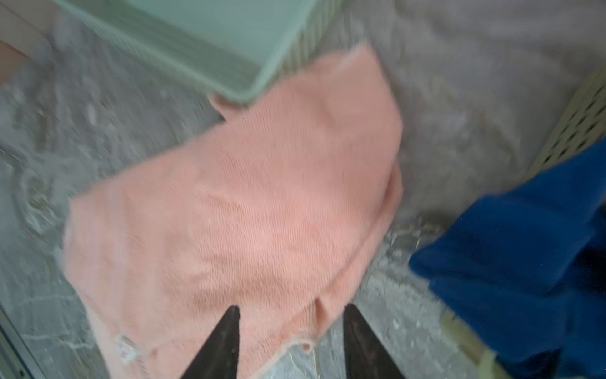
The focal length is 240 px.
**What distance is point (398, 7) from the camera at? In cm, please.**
28.6 cm

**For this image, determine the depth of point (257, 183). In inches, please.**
8.1 in

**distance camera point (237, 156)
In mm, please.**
207 mm

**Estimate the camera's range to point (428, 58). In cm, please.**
27.0 cm

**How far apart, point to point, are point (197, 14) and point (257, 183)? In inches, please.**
10.8 in

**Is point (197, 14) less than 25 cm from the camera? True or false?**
False

